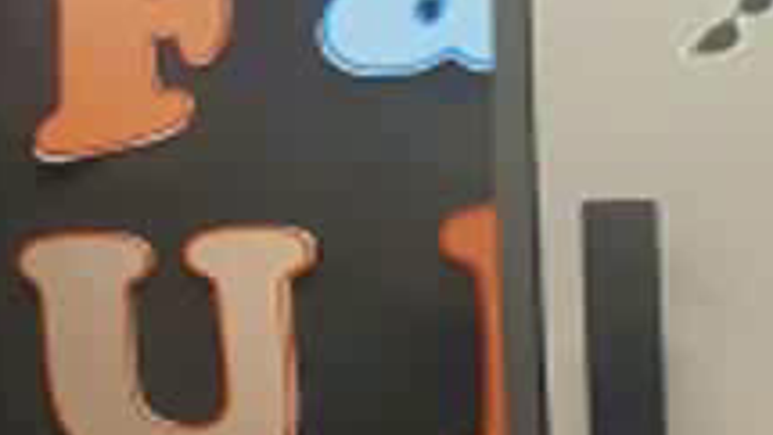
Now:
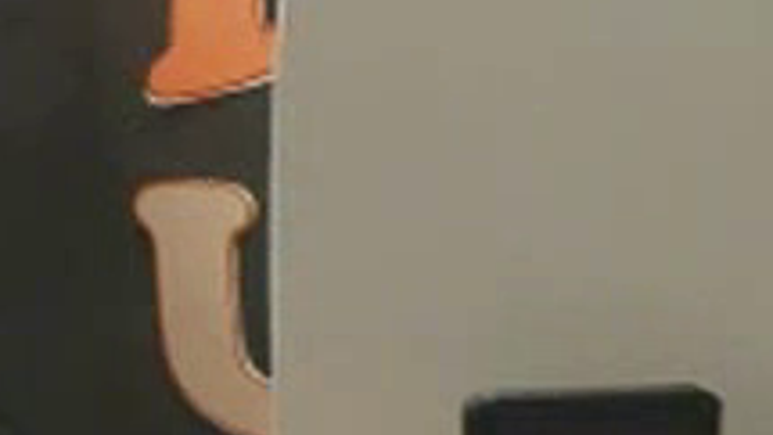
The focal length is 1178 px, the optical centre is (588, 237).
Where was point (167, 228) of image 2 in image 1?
[56, 281]
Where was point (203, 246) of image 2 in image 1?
[97, 297]
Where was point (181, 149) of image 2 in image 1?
[75, 204]
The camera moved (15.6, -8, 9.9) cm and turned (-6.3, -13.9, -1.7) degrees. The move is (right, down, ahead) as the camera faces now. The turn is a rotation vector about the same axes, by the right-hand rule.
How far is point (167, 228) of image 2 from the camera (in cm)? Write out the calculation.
In image 1: (56, 281)
Lens distortion: too large to triangulate
Depth by eye: about 111.6 cm
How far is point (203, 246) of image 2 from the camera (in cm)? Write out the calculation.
In image 1: (97, 297)
Lens distortion: too large to triangulate
Depth by eye: about 109.5 cm
